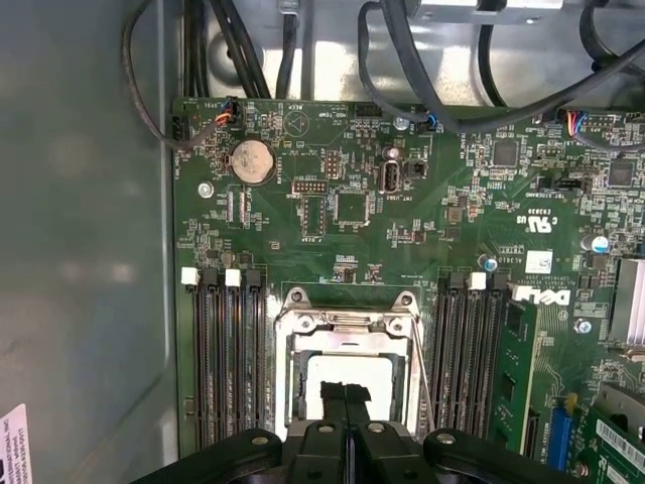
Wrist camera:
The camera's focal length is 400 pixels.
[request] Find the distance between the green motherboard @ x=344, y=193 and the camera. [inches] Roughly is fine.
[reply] 8 in
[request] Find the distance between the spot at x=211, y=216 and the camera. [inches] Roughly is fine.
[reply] 8 in
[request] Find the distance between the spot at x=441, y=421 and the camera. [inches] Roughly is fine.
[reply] 8 in
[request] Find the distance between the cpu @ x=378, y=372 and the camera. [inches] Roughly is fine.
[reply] 8 in
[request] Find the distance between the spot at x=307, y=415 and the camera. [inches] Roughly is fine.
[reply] 8 in
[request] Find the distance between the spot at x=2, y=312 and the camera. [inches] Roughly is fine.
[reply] 4 in
